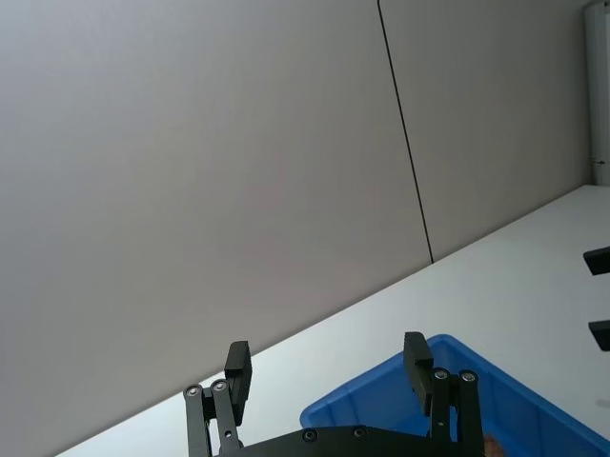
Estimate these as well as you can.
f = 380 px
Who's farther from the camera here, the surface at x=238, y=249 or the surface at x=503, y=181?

surface at x=503, y=181

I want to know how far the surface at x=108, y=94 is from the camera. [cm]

45.4

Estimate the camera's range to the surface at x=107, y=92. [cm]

45.4

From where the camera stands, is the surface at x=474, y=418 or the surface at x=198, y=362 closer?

surface at x=474, y=418

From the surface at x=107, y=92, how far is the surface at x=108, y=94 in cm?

0.2

